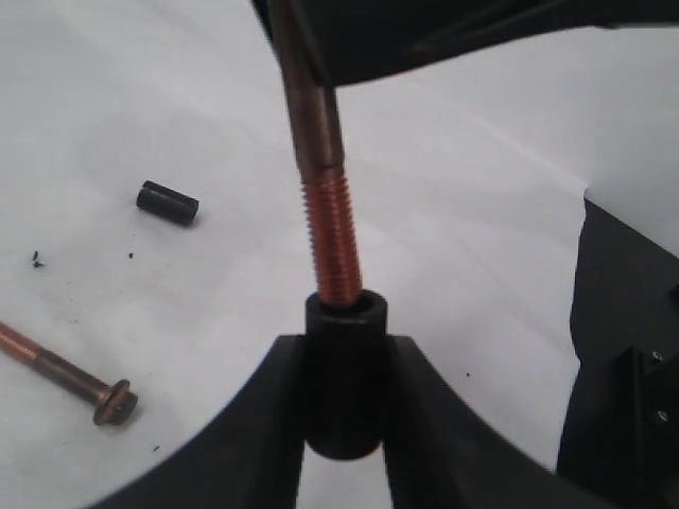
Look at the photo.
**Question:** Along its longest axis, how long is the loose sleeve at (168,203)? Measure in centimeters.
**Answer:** Roughly 4 cm at its longest.

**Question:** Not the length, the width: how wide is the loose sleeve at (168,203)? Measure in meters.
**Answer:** Best guess: 0.02 m.

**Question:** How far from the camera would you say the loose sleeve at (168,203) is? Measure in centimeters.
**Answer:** It's about 33 cm away.

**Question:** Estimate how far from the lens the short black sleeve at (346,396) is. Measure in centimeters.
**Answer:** It's about 11 cm away.

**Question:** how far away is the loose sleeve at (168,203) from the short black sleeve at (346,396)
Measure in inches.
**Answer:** I get 10 in.

